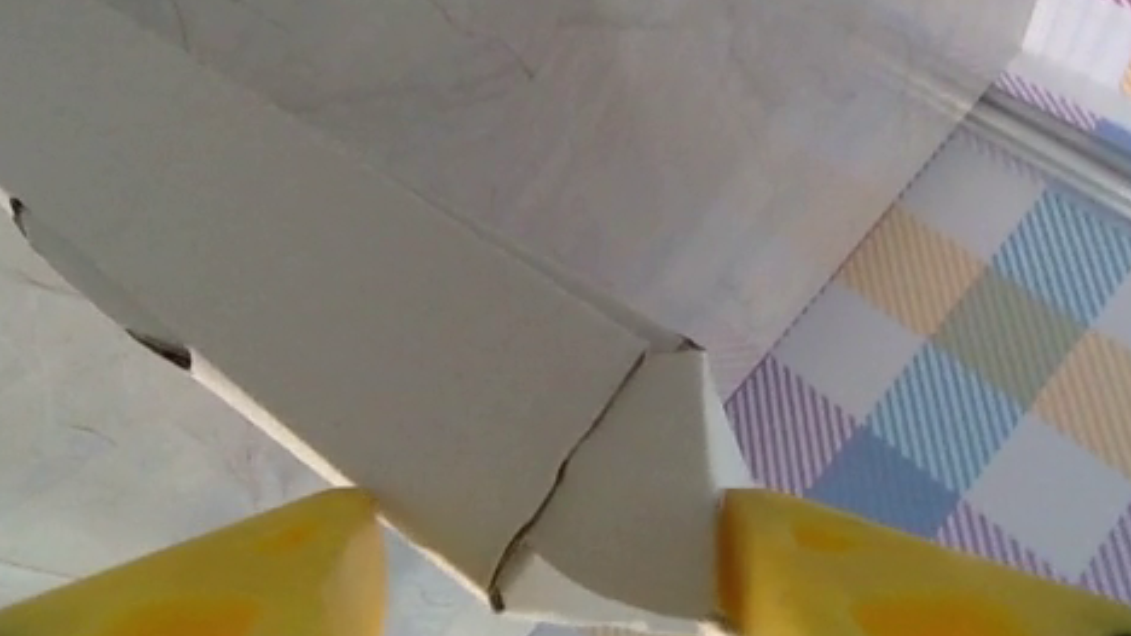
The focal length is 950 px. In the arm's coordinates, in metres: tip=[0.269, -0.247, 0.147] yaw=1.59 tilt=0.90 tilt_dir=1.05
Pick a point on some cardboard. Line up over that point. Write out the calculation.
Cardboard: pixel (438, 371)
Where the gripper would land: (96, 127)
Gap right in the image ≈ 0.003 m
Gap up in the image ≈ 0.009 m (measured parallel to the ground, though from here the point appears below the landing spot)
Image right, in the arm's axes = (cos(yaw), sin(yaw)) = (cos(1.59), sin(1.59)) = (-0.019, 1.000)
Image up, in the arm's axes = (-sin(yaw), cos(yaw)) = (-1.000, -0.019)
Move = gap right * image right + gap up * image up = 0.003 * (-0.019, 1.000) + 0.009 * (-1.000, -0.019) = (-0.009, 0.003) m
New position = tip + move = (0.269, -0.247) + (-0.009, 0.003) = (0.260, -0.244) m
Distance to move = sqrt((-0.009)^2 + 0.003^2) = 0.009 m
Already lined up (within 0.02 m)? 0.009 < 0.02, so yes
